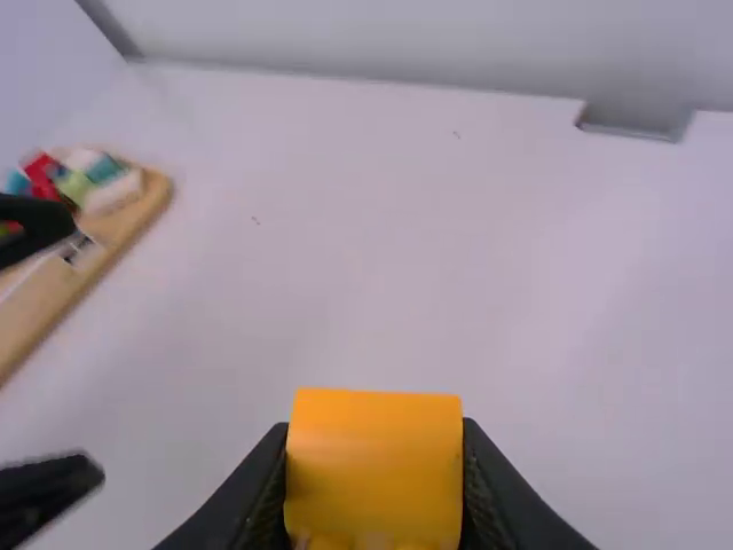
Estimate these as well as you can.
Pixel 307,235 to the yellow lego block at pixel 373,464, how far in centimetres? Answer in JSON.
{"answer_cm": 27}
How much depth separates pixel 420,533 from pixel 460,243 in centimetres? Answer in JSON.
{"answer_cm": 21}
I want to know how far the yellow lego block at pixel 373,464 is from the camera. Measure in centimetres. Answer in JSON.
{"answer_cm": 8}
What is the true 3D distance from pixel 420,533 to pixel 179,71 in centimetres? Answer in JSON.
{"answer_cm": 69}
What's the distance between pixel 460,243 and pixel 550,426 in centimetres? Answer in JSON.
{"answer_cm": 12}
